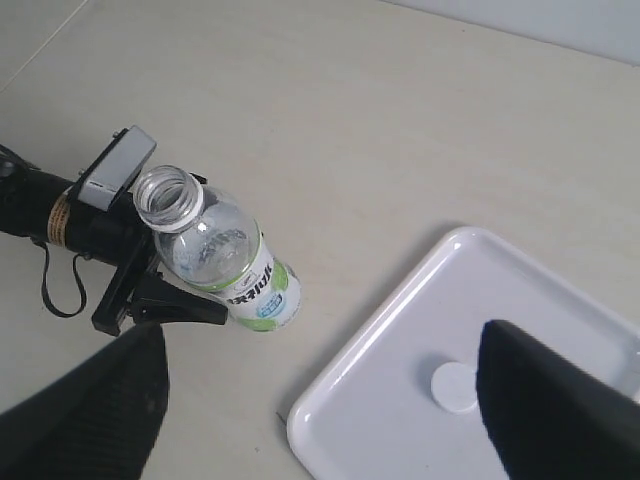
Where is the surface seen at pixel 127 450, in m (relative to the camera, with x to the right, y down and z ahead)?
(-0.038, 0.046, 0.099)

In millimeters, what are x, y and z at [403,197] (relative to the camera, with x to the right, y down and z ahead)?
(89, -24, 513)

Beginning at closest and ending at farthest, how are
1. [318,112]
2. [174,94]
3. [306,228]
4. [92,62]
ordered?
1. [306,228]
2. [318,112]
3. [174,94]
4. [92,62]

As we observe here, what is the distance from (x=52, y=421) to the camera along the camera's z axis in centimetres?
7.6

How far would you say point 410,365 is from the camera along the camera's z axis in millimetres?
435

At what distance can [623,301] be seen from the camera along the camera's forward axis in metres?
0.418

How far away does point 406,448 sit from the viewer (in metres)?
0.408

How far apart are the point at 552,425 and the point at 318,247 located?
42.6 centimetres

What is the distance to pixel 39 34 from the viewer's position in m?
0.786

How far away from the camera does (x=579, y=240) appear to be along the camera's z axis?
450 millimetres

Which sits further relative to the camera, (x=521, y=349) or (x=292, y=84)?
(x=292, y=84)

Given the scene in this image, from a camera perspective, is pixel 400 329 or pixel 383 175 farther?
pixel 383 175

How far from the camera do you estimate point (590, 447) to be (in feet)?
0.247

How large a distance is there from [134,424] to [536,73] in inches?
21.87

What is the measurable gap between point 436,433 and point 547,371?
0.352m

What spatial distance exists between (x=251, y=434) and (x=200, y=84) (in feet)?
1.445

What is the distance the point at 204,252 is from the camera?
12.54 inches

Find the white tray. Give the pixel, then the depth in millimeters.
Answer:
[401, 370], 435 millimeters
